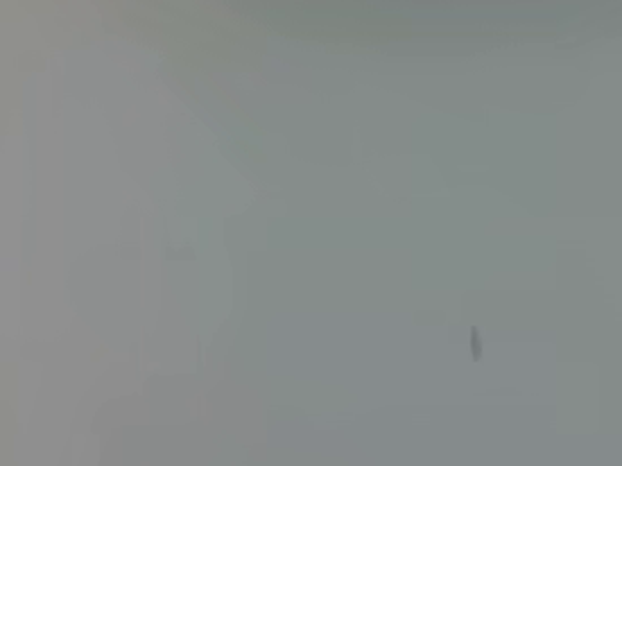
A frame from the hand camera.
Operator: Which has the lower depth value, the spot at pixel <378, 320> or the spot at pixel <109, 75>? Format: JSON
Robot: {"answer": "spot at pixel <378, 320>"}
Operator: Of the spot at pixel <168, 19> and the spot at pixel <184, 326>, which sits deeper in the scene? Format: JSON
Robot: {"answer": "spot at pixel <168, 19>"}
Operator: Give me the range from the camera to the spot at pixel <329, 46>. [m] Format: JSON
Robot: {"answer_m": 0.475}
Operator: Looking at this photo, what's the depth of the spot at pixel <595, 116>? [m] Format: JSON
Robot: {"answer_m": 0.450}
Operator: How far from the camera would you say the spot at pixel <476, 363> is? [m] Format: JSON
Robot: {"answer_m": 0.396}
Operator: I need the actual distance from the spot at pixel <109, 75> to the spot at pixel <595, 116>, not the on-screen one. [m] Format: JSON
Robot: {"answer_m": 0.165}
